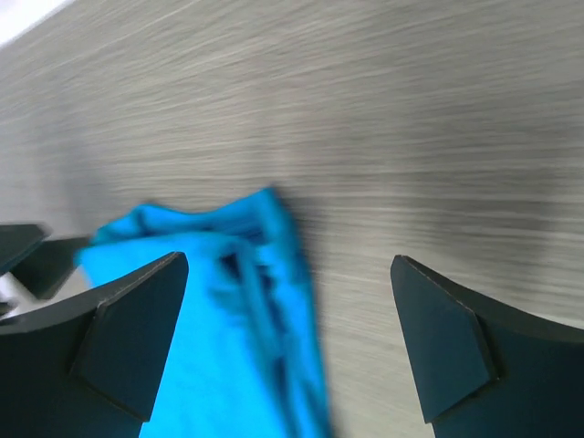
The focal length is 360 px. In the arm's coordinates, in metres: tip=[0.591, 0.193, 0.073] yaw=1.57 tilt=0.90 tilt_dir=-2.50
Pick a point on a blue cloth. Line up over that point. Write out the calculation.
Blue cloth: pixel (244, 376)
Spot straight below the gripper: (341, 240)
Offset right in the image ≈ -0.047 m
Offset up in the image ≈ -0.085 m
Image right, in the arm's axes = (cos(yaw), sin(yaw)) = (cos(1.57), sin(1.57)) = (0.001, 1.000)
Image up, in the arm's axes = (-sin(yaw), cos(yaw)) = (-1.000, 0.001)
Move = offset right * image right + offset up * image up = -0.047 * (0.001, 1.000) + (-0.085) * (-1.000, 0.001) = (0.085, -0.047) m
Goal = tip + move = (0.591, 0.193) + (0.085, -0.047) = (0.676, 0.146) m
Length of the move = sqrt(0.085^2 + (-0.047)^2) = 0.097 m
Already lined up (within 0.02 m)? 0.097 >= 0.02, so no
